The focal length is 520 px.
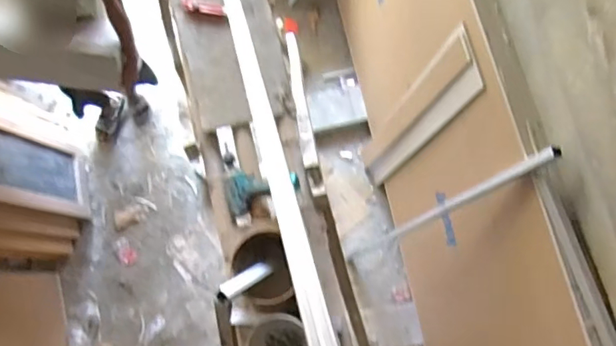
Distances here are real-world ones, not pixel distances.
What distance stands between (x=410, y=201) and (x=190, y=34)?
4.641ft

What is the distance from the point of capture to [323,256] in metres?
1.36

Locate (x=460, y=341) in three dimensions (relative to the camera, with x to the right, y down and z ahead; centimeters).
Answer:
(63.3, 70.2, 217.5)

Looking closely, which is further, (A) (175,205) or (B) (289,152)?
(A) (175,205)

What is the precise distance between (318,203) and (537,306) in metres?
0.78

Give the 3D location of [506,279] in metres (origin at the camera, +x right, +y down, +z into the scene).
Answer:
(0.672, 0.361, 1.766)

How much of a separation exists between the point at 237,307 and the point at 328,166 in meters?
1.62

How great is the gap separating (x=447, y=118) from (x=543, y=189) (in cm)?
54.5

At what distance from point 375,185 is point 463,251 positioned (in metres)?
0.82

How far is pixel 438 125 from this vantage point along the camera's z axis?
79.38 inches

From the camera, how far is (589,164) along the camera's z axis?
1344mm

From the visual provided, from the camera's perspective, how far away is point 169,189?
2.85 metres

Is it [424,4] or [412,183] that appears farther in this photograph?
[412,183]

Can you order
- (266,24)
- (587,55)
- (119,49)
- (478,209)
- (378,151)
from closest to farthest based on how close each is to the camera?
(587,55) → (266,24) → (478,209) → (119,49) → (378,151)

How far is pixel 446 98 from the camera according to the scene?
1.87 meters

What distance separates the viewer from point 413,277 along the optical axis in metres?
2.47

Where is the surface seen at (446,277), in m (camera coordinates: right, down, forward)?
(0.572, 0.432, 2.164)

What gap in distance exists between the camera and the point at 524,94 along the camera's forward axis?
60.11 inches

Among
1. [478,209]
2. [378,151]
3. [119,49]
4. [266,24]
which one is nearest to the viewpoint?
[266,24]

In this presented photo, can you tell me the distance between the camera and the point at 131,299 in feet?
8.95

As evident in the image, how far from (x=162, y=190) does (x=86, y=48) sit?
1050 millimetres

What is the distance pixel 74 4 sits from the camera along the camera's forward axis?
205.4 cm

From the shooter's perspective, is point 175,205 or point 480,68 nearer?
point 480,68
